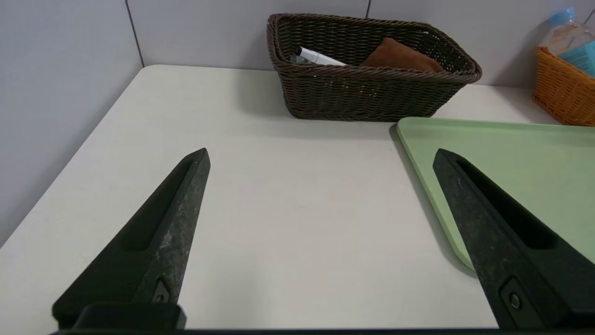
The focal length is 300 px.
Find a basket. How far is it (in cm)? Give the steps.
Position in the image: (352, 92)
Edge pixels: (272, 64), (481, 74)
Size in pixels = sqrt((481 - 272)**2 + (74 - 64)**2) = 209 px
True size ~ 28.2 cm
Distance = focal length * true size / size in pixels = 300 * 28.2 / 209 = 40.5 cm
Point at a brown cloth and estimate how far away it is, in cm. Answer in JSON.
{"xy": [393, 55], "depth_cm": 47.7}
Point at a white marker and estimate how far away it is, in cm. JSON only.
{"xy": [300, 52], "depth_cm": 48.3}
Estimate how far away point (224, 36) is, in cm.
53.2
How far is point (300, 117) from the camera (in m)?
0.46
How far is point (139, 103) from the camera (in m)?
0.46
